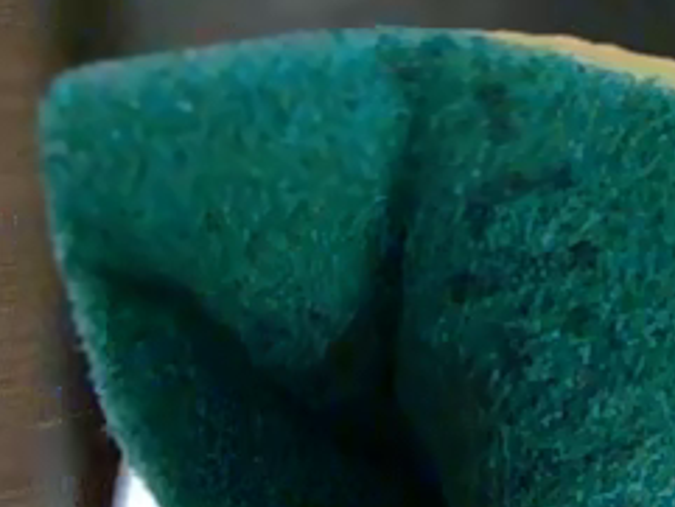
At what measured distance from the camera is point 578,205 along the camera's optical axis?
0.241 ft

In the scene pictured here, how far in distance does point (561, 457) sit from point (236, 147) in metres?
0.037

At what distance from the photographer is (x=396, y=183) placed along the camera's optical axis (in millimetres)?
80

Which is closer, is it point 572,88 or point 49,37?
point 572,88

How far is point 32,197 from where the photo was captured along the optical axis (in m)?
0.182

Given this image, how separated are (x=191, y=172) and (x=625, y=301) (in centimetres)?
3.7

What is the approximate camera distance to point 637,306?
0.072 meters

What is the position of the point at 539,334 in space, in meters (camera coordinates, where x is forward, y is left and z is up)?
(0.073, -0.016, -0.006)

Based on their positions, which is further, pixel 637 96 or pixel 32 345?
pixel 32 345

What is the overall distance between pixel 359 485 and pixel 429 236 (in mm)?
23

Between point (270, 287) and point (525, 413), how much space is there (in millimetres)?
24

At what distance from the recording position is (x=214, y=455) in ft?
0.263

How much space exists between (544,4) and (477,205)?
0.446ft

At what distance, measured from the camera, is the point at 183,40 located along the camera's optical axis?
186mm

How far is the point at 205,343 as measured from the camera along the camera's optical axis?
0.082m

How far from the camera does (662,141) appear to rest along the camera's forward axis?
73mm

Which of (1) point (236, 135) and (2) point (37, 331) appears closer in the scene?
(1) point (236, 135)

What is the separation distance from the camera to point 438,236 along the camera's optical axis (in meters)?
0.077

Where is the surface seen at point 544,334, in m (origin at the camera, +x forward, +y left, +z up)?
(0.072, -0.017, -0.006)

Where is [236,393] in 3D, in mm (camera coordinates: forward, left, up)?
(82, 8, -12)

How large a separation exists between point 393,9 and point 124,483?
0.349 feet
